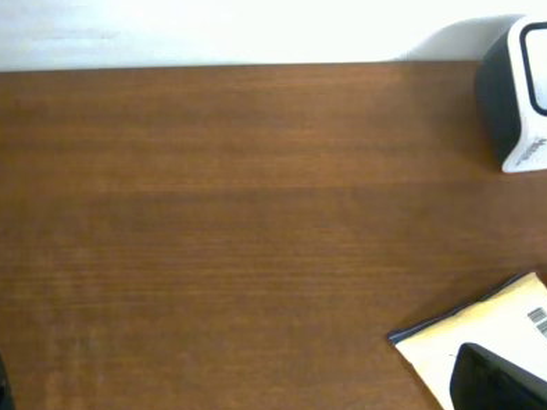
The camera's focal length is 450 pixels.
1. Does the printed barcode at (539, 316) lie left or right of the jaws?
right
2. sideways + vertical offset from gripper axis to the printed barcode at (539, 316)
right: 9.4 inches, down: 6.1 inches
